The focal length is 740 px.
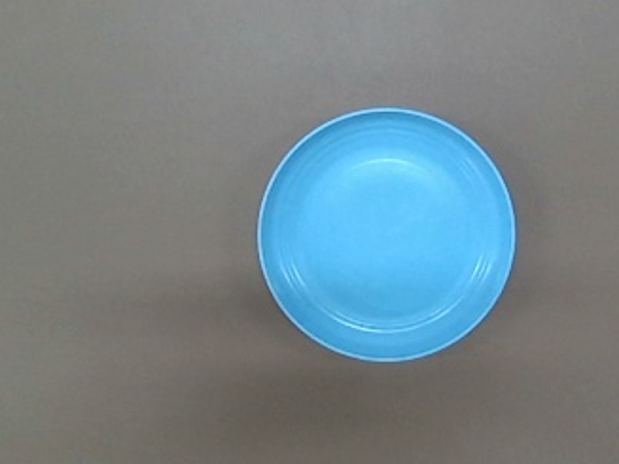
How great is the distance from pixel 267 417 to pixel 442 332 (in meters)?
0.163

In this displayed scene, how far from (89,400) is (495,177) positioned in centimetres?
37.6

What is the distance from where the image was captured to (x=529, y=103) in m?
0.561

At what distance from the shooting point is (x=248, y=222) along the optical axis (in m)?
0.590

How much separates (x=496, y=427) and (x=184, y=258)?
292 millimetres

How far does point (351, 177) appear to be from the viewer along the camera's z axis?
57.4cm

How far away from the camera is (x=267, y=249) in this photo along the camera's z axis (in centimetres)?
57.2

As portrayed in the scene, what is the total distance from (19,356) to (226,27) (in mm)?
316

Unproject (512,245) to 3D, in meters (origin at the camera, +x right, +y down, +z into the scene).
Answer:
(0.155, 0.010, 0.551)

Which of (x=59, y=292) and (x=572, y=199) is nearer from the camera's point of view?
(x=572, y=199)

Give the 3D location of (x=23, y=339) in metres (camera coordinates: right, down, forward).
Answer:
(-0.232, 0.088, 0.618)

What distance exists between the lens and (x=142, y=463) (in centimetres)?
62.8

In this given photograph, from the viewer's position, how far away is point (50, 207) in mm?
599

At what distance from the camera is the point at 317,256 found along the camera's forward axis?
0.584 meters

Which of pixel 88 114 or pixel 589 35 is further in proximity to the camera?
pixel 88 114

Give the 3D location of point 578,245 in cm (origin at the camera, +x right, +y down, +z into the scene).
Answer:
(21.7, 1.1, 57.5)

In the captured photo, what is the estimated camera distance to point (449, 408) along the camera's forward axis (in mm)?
603

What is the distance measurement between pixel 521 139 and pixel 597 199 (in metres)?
0.079

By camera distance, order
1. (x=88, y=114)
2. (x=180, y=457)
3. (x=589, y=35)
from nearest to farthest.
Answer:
(x=589, y=35), (x=88, y=114), (x=180, y=457)

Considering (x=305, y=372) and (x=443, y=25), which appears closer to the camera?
(x=443, y=25)

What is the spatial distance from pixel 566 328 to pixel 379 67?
0.853ft

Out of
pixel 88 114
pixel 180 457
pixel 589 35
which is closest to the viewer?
pixel 589 35

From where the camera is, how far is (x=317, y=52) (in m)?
0.566
